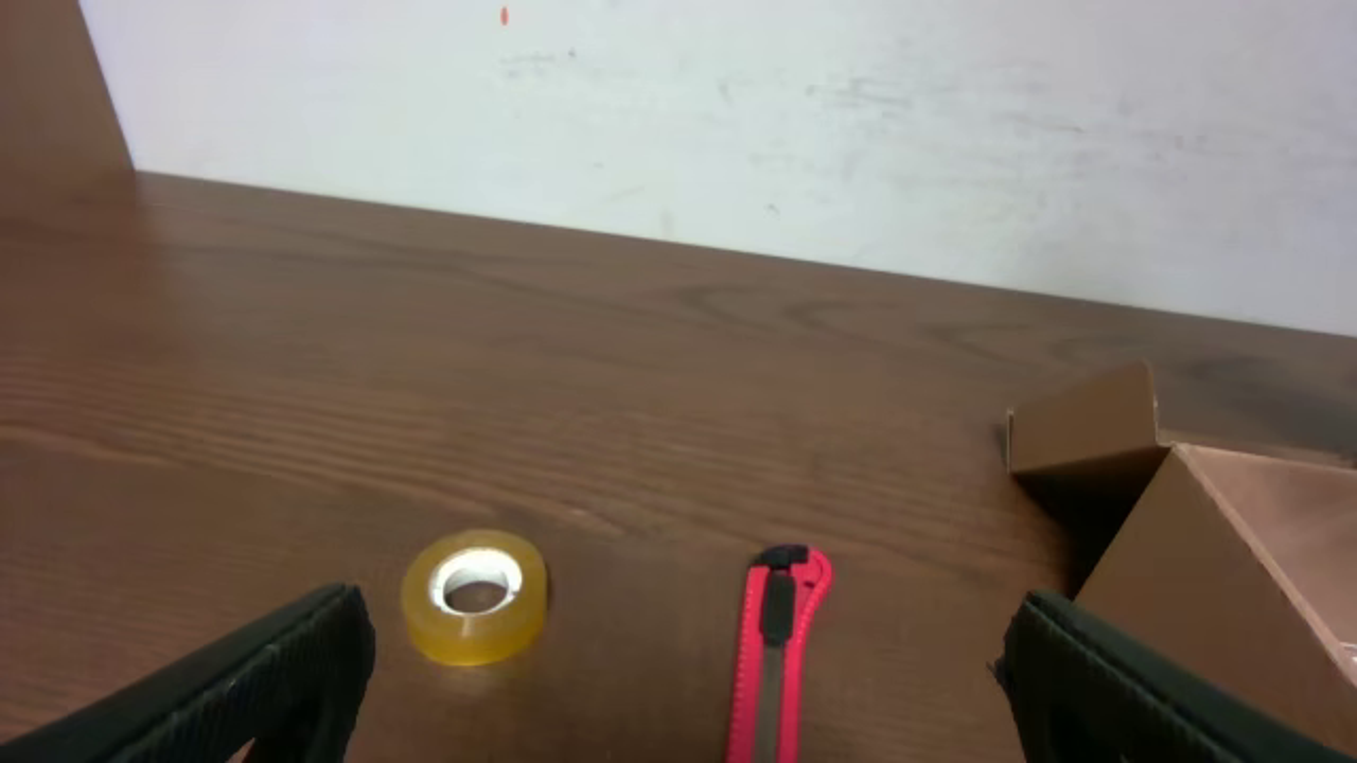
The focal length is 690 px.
Q: Any idea how wide the tape roll is, in cm?
A: I'd put it at 5.5 cm.
